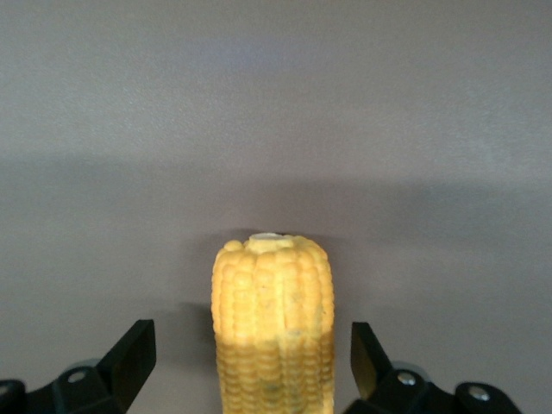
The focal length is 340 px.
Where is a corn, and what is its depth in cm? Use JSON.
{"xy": [272, 288], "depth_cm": 12.2}
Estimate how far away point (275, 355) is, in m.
0.123
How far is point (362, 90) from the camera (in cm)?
15.1
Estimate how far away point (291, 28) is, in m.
0.148
